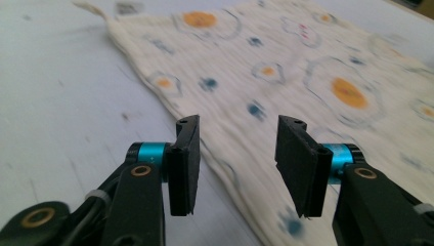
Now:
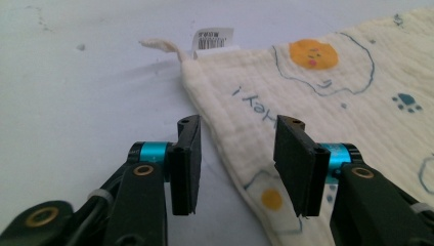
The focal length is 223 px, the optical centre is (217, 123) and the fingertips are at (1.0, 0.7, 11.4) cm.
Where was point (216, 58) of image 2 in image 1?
[132, 20]
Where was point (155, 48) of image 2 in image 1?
[85, 9]
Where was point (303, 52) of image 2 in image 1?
[193, 18]
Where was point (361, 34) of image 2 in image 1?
[235, 10]
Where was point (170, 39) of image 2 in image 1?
[96, 5]
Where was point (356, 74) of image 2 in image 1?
[229, 30]
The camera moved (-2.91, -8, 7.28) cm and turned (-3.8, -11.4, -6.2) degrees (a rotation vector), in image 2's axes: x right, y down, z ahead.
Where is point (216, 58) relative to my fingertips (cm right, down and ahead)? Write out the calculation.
Same point in image 1: (132, 20)
Lens distortion: small
Without the rotation = (132, 20) rotated by (3.8, 11.4, 6.2) degrees = (190, 1)
Parallax in y = 1 − 58 = -57 px
Pixels from centre = 1 − 123 = -122 px
Depth = (focal length × move down − pixels from centre × move ahead) ÷ parallax = (223 × (-8) − (-122) × 7.28) ÷ (-57) = (-1784 − (-888.16)) ÷ (-57) = -895.84 ÷ (-57) = 15.7 cm
Right of the camera = (x − centre x) × depth ÷ focal length = (216 − 217) × 15.7 ÷ 223 = -0.1 cm
Down from the camera = (y − centre y) × depth ÷ focal length = (58 − 123) × 15.7 ÷ 223 = -4.6 cm
From the fingertips = (right, down, depth) − fingertips = (-0.1, -4.6, 15.7) − (1.0, 0.7, 11.4) = (-1.1, -5.3, 4.3) cm
Between the fingers? no
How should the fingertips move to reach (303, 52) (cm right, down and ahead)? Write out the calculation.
Same point in image 1: (193, 18)
Lens distortion: small
Without the rotation = (193, 18) rotated by (3.8, 11.4, 6.2) degrees = (250, -1)
Parallax in x = 250 − 303 = -53 px
Pixels from centre = 250 − 217 = 33 px
Depth = (focal length × move right − pixels from centre × move ahead) ÷ parallax = (223 × (-2.91) − 33 × 7.28) ÷ (-53) = (-648.93 − 240.24) ÷ (-53) = -889.17 ÷ (-53) = 16.8 cm
Right of the camera = (x − centre x) × depth ÷ focal length = (303 − 217) × 16.8 ÷ 223 = 6.5 cm
Down from the camera = (y − centre y) × depth ÷ focal length = (52 − 123) × 16.8 ÷ 223 = -5.3 cm
From the fingertips = (right, down, depth) − fingertips = (6.5, -5.3, 16.8) − (1.0, 0.7, 11.4) = (5.5, -6.0, 5.4) cm
Between the fingers? no
